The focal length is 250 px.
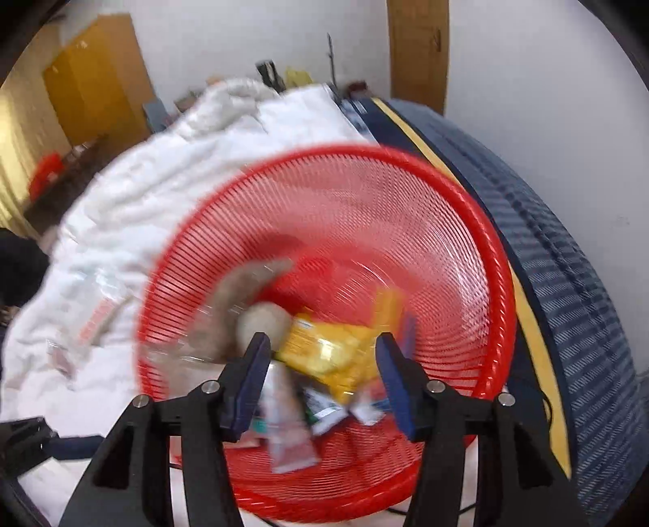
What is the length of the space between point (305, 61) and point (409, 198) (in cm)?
218.0

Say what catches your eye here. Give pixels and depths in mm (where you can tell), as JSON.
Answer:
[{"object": "wooden post", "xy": [418, 49]}, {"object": "rumpled white quilted duvet", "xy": [162, 191], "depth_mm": 459}, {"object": "yellow edge band", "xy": [535, 336]}, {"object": "yellow-brown wooden cupboard", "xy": [93, 77]}]

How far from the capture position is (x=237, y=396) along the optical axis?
2.81 inches

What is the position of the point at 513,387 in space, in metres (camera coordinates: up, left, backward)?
(-0.175, -0.290, -0.268)

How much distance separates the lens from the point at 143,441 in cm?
4.4

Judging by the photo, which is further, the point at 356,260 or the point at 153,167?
the point at 153,167

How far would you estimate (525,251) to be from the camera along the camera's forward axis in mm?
412

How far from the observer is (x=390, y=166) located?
0.219 m

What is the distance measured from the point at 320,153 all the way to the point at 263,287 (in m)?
0.155

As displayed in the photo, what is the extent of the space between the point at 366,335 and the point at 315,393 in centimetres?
6.9

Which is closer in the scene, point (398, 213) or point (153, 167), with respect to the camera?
point (398, 213)

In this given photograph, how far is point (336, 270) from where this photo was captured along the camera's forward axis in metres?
0.297

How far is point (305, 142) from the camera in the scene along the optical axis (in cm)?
50.6

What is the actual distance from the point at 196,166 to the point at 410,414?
0.589 metres

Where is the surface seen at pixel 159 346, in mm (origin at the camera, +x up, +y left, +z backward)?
(-69, 154, -190)

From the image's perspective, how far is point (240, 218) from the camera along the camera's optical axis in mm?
295

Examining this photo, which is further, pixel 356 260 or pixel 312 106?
pixel 312 106

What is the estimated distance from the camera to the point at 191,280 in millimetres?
271
